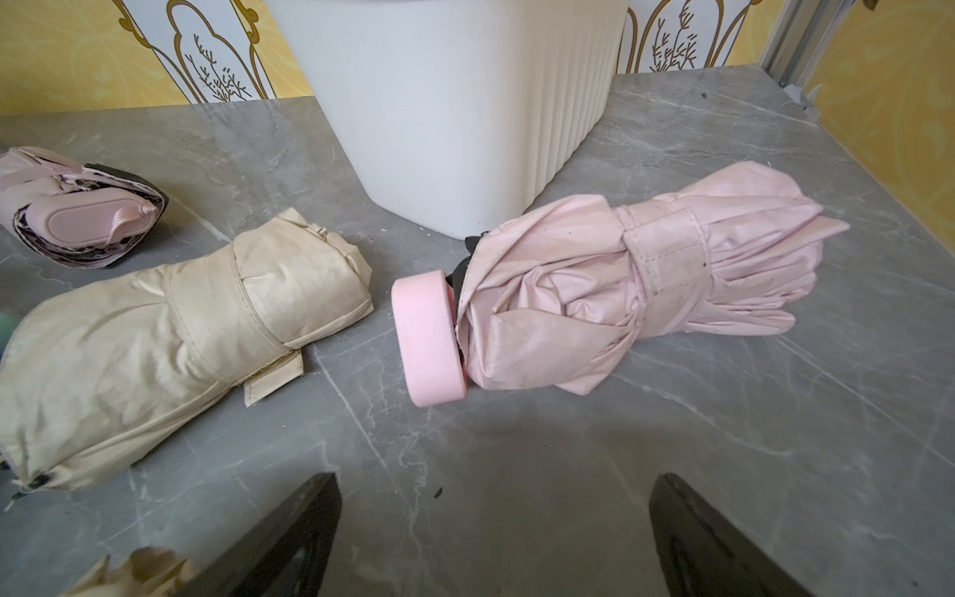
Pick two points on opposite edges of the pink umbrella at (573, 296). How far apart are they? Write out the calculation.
Real size ≈ 19.0 cm
Opposite edges: (401, 350), (827, 217)
Apparent size = sqrt((827 - 401)^2 + (350 - 217)^2) = 446 px
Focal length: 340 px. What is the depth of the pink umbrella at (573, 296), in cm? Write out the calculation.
Distance from the camera = focal length * real size / apparent size = 340 * 19.0 / 446 = 14.5 cm
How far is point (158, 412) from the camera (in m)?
0.141
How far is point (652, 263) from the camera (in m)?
0.139
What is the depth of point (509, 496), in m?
0.146
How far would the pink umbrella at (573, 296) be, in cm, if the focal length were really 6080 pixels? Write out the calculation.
Distance from the camera = focal length * real size / apparent size = 6080 * 19.0 / 446 = 259.0 cm
